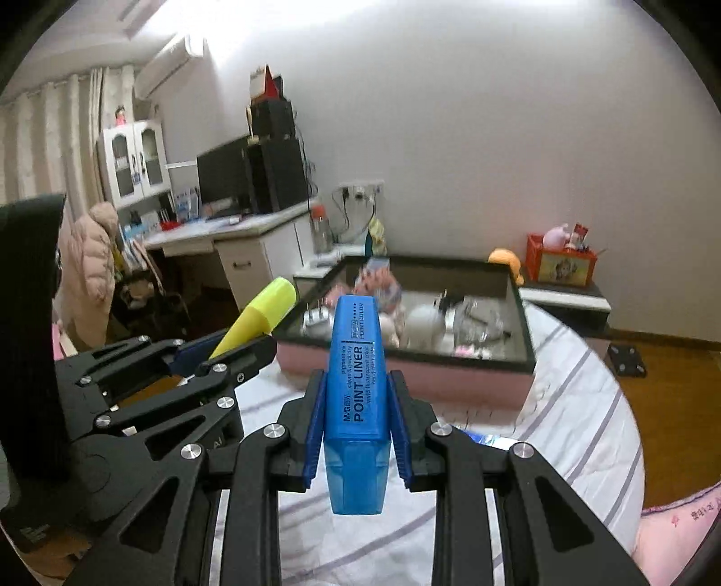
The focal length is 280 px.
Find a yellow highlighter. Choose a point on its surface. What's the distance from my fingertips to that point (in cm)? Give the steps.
Where the fingertips would meet: pixel (357, 385), depth ≈ 12.9 cm
Yellow highlighter: pixel (259, 318), depth ≈ 15.3 cm
Ahead = object depth − fingertip depth = 15.3 − 12.9 = 2.4 cm
Right of the fingertips ≈ -5.6 cm
Down from the fingertips ≈ -3.1 cm
Total distance = √(ahead² + right² + down²) = √(2.4² + (-5.6)² + (-3.1)²) = 6.8 cm
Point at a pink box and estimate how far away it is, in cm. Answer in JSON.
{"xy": [466, 385], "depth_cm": 24.0}
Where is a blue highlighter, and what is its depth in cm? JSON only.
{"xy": [356, 379], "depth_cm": 10.8}
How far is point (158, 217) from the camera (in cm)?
190.0
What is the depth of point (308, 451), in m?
0.07
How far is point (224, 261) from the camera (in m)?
1.21
